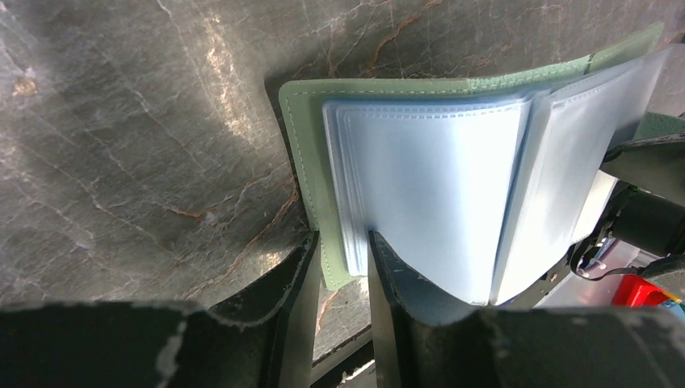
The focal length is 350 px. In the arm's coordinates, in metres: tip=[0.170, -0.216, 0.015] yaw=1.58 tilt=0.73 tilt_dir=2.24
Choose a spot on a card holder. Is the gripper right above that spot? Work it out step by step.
Card holder: pixel (436, 178)
Where the gripper would land: (342, 238)
Offset right in the image ≈ 0.014 m
Offset up in the image ≈ 0.037 m
Image right, in the arm's axes = (cos(yaw), sin(yaw)) = (cos(1.58), sin(1.58)) = (-0.009, 1.000)
Image up, in the arm's axes = (-sin(yaw), cos(yaw)) = (-1.000, -0.009)
Move = offset right * image right + offset up * image up = 0.014 * (-0.009, 1.000) + 0.037 * (-1.000, -0.009) = (-0.037, 0.014) m
Goal = tip + move = (0.170, -0.216) + (-0.037, 0.014) = (0.133, -0.202) m
Distance to move = sqrt((-0.037)^2 + 0.014^2) = 0.040 m
Lined up (within 0.02 m)? 0.040 >= 0.02, so no
